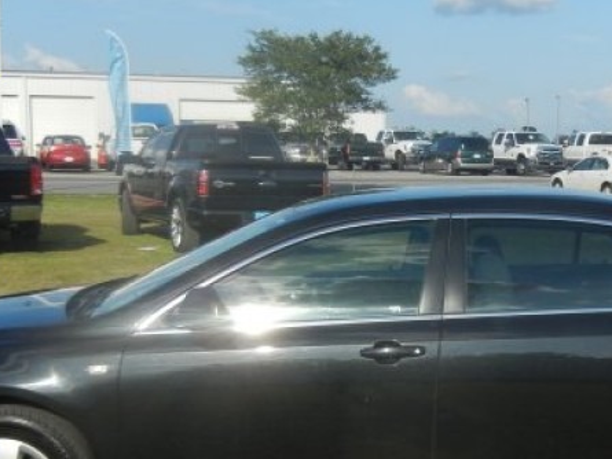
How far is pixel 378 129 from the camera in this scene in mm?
73237

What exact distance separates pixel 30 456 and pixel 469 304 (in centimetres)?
177

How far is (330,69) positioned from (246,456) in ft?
208

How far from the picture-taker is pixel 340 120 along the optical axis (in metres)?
67.9

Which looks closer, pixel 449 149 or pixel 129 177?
pixel 129 177

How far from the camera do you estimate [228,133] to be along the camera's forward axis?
17172 mm

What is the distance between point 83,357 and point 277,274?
80 centimetres

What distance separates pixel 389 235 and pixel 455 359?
0.61 m

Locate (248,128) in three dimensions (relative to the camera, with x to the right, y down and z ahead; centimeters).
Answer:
(-89, -157, 1757)

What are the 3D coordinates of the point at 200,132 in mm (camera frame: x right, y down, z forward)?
(-1602, -1467, 17182)

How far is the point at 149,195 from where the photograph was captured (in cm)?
1709

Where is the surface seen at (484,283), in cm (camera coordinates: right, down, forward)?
(70, 21, 423)

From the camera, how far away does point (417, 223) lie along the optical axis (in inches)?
172

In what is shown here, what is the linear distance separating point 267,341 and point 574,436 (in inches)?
48.0

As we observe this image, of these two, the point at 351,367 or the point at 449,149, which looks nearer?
the point at 351,367

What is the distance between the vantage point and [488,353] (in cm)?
405

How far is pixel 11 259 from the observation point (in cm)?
1450

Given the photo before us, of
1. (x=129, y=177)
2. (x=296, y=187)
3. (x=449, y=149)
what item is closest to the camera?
(x=296, y=187)

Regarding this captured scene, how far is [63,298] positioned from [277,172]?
943cm

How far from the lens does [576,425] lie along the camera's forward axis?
4.03 m

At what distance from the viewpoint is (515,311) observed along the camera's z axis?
4.17m

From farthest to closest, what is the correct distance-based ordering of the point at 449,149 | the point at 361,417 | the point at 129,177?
the point at 449,149, the point at 129,177, the point at 361,417

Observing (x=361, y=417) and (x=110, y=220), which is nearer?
(x=361, y=417)
